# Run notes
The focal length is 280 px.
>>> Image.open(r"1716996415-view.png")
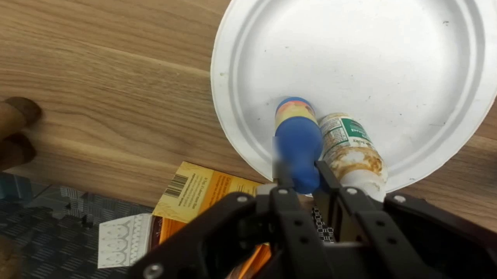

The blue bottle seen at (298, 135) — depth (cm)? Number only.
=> 18.3
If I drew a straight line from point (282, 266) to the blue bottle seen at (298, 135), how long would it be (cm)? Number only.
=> 10.9
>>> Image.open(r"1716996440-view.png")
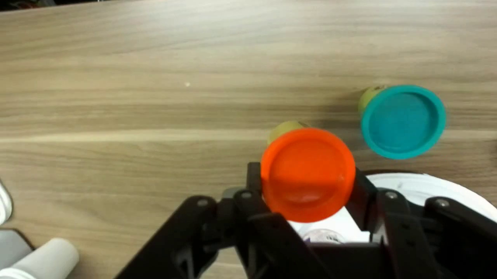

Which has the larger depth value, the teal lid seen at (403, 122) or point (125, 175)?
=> point (125, 175)
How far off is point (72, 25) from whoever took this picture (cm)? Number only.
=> 25.8
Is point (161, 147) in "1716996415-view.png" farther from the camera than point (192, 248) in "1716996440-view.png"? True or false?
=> True.
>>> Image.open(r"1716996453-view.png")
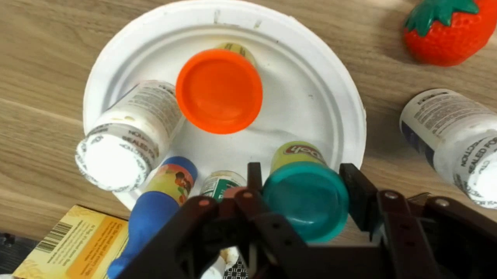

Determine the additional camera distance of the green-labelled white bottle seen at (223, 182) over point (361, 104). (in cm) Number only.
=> 4.3
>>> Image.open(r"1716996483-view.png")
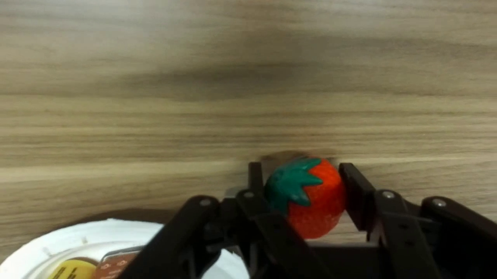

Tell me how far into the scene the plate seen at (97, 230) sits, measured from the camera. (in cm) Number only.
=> 17.3
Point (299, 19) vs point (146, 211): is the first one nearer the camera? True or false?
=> True.
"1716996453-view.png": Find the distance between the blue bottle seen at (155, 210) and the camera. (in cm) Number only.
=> 19.3
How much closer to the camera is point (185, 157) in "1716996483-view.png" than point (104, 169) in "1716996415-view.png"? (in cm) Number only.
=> 13.4
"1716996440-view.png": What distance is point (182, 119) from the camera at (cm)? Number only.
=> 27.2
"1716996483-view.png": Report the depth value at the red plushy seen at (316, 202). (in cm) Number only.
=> 13.9
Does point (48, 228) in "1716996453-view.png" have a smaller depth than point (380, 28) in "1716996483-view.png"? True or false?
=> False.
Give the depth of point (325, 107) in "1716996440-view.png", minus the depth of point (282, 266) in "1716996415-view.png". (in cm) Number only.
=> 16.0
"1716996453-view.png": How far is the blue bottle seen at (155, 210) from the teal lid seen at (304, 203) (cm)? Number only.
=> 10.1
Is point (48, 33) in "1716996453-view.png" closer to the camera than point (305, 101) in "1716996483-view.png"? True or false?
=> False.
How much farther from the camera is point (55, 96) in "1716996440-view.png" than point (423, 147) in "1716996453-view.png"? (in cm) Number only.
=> 10.3
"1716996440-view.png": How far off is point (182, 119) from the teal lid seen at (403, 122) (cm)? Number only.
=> 18.6
